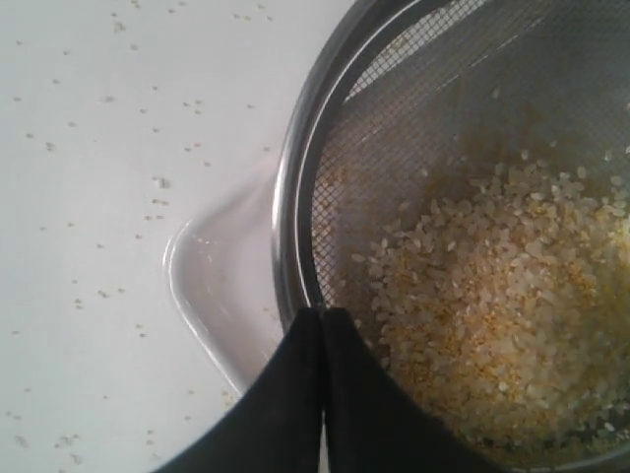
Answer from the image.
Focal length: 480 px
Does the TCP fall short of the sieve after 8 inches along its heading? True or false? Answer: False
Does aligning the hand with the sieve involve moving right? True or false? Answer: True
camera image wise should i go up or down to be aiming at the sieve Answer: Up, in the camera frame.
